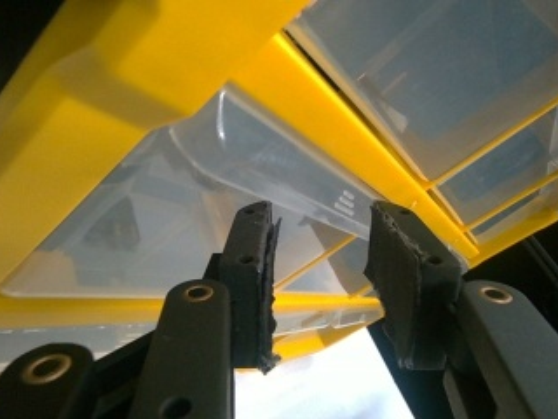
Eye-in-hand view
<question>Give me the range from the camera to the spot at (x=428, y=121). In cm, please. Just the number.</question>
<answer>13</answer>
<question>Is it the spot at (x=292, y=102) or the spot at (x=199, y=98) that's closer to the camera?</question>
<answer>spot at (x=199, y=98)</answer>
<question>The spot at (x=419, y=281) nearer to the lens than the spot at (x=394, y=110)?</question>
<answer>yes</answer>
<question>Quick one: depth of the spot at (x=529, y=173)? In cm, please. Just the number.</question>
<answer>22</answer>
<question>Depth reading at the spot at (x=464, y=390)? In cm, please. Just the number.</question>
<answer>7</answer>
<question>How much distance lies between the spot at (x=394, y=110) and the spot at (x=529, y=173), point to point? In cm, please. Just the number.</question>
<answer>15</answer>
